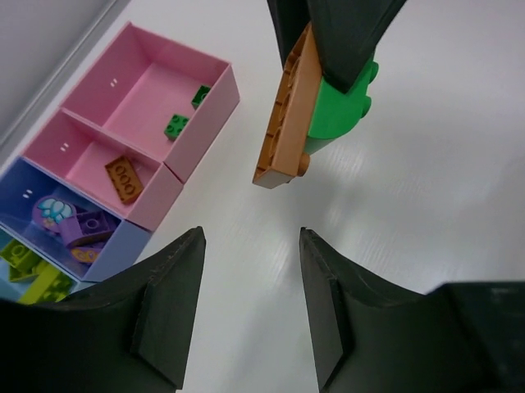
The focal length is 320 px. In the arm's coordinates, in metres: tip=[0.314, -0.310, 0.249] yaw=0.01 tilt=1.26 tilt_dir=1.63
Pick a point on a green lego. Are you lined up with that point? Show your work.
Green lego: pixel (338, 112)
Where the gripper would land if it went straight down: (291, 289)
Error right in the picture ≈ 0.040 m
Error up in the picture ≈ 0.035 m
Picture right, in the arm's axes = (cos(yaw), sin(yaw)) = (cos(0.01), sin(0.01)) = (1.000, 0.010)
Picture up, in the arm's axes = (-sin(yaw), cos(yaw)) = (-0.010, 1.000)
Move = error right × picture right + error up × picture up = 0.040 × (1.000, 0.010) + 0.035 × (-0.010, 1.000) = (0.040, 0.035) m
Target = tip + move = (0.314, -0.310) + (0.040, 0.035) = (0.354, -0.275) m
Distance to move = √(0.040² + 0.035²) = 0.053 m
Lined up (within 0.02 m)? 0.053 ≥ 0.02, so no
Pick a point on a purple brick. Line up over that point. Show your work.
Purple brick: pixel (90, 227)
Where the gripper would land if it went straight down: (291, 289)
Error right in the picture ≈ -0.227 m
Error up in the picture ≈ 0.068 m
Picture right, in the arm's axes = (cos(yaw), sin(yaw)) = (cos(0.01), sin(0.01)) = (1.000, 0.010)
Picture up, in the arm's axes = (-sin(yaw), cos(yaw)) = (-0.010, 1.000)
Move = error right × picture right + error up × picture up = -0.227 × (1.000, 0.010) + 0.068 × (-0.010, 1.000) = (-0.228, 0.066) m
Target = tip + move = (0.314, -0.310) + (-0.228, 0.066) = (0.086, -0.244) m
Distance to move = √((-0.228)² + 0.066²) = 0.237 m
Already lined up (within 0.02 m)? 0.237 ≥ 0.02, so no
